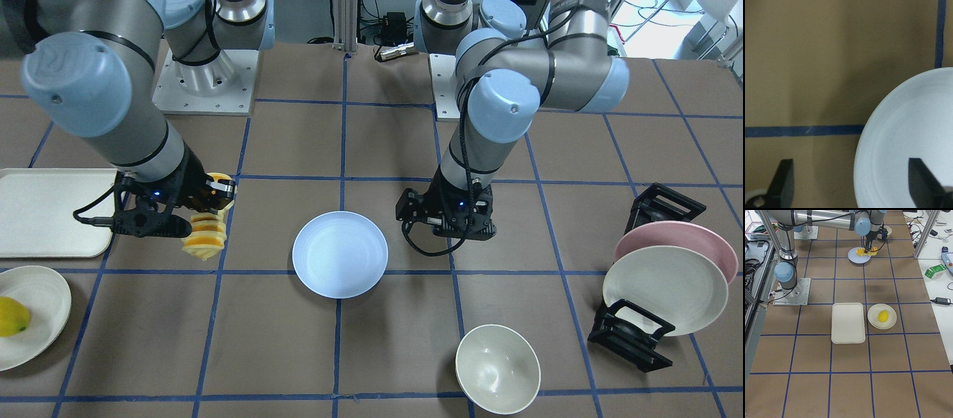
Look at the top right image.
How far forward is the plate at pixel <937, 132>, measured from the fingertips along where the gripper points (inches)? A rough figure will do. Roughly 4 inches ahead of the tips.
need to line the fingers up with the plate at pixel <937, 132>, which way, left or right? Hmm, right.
